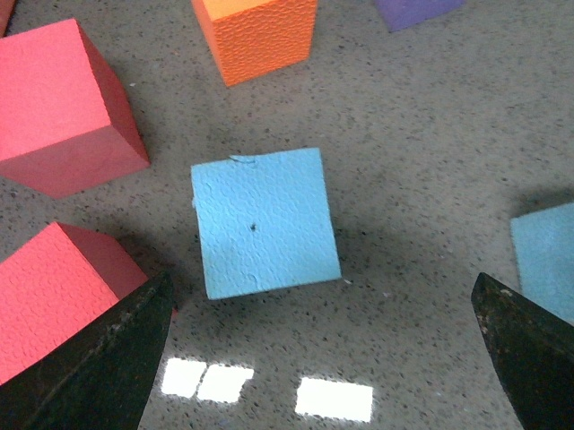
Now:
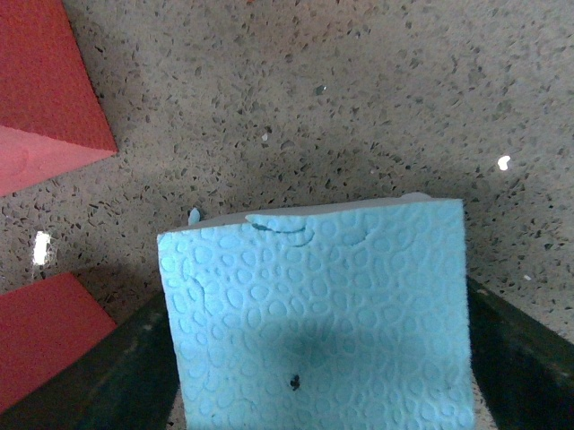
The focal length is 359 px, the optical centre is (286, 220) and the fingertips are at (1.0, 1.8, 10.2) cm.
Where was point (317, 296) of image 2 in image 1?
[261, 188]
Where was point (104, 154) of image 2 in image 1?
[143, 165]
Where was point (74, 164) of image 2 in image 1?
[125, 170]
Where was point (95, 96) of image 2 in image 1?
[139, 135]
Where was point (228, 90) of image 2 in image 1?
[215, 131]
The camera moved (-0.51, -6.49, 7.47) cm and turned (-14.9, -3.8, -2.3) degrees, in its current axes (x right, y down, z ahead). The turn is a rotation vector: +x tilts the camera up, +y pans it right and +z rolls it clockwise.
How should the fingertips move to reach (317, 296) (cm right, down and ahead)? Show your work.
In image 1: (261, 188)
Lens distortion: small
Without the rotation = (261, 188) rotated by (14.9, 3.8, 2.3) degrees = (288, 89)
Shift in y = 89 - 296 = -207 px
Pixels from centre = 89 - 220 = -131 px
Depth = (focal length * move down - pixels from centre * move ahead) / shift = (359 * (-6.49) - (-131) * 7.47) / (-207) = (-2329.91 - (-978.57)) / (-207) = -1351.34 / (-207) = 6.5 cm
Right of the camera = (x - centre x) * depth / focal length = (317 - 286) * 6.5 / 359 = 0.6 cm
Down from the camera = (y - centre y) * depth / focal length = (296 - 220) * 6.5 / 359 = 1.4 cm
From the fingertips = (right, down, depth) - fingertips = (0.6, 1.4, 6.5) - (1.0, 1.8, 10.2) = (-0.4, -0.4, -3.7) cm
Between the fingers? no
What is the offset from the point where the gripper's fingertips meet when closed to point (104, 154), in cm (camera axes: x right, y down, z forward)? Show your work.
In image 1: (143, 165)
Lens distortion: small
Without the rotation = (143, 165) rotated by (14.9, 3.8, 2.3) degrees = (164, 60)
Shift in y = 60 - 154 = -94 px
Pixels from centre = 60 - 220 = -160 px
Depth = (focal length * move down - pixels from centre * move ahead) / shift = (359 * (-6.49) - (-160) * 7.47) / (-94) = (-2329.91 - (-1195.2)) / (-94) = -1134.71 / (-94) = 12.1 cm
Right of the camera = (x - centre x) * depth / focal length = (104 - 286) * 12.1 / 359 = -6.1 cm
Down from the camera = (y - centre y) * depth / focal length = (154 - 220) * 12.1 / 359 = -2.2 cm
From the fingertips = (right, down, depth) - fingertips = (-6.1, -2.2, 12.1) - (1.0, 1.8, 10.2) = (-7.1, -4.0, 1.9) cm
Between the fingers? no
